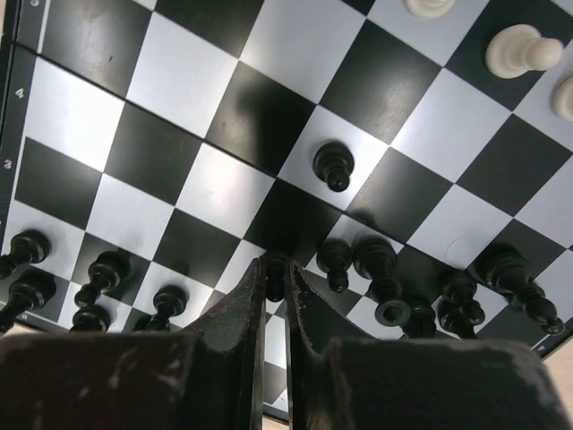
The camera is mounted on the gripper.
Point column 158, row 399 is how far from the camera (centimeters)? About 3.0 cm.
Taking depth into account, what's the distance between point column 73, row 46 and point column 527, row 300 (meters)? About 0.191 m.
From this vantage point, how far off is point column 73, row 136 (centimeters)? About 13.6 cm.
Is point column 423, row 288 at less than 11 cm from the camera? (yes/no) No.
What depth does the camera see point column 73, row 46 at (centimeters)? About 12.1 cm.
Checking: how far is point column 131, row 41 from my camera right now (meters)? About 0.119 m.
